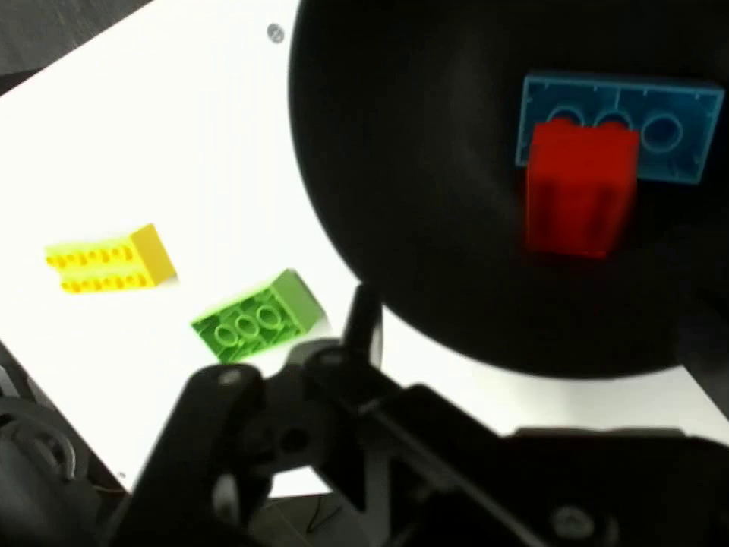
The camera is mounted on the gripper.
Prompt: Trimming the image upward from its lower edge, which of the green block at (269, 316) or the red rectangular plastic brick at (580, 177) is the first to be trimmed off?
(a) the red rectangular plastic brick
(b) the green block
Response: (b)

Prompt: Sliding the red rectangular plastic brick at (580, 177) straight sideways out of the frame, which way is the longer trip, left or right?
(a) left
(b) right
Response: (a)

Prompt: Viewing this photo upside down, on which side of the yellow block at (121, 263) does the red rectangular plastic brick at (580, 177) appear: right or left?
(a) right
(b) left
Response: (b)

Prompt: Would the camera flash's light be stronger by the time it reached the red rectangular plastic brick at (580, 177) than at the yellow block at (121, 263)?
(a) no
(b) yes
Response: (b)

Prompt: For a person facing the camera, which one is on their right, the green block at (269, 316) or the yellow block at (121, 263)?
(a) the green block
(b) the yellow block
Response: (b)

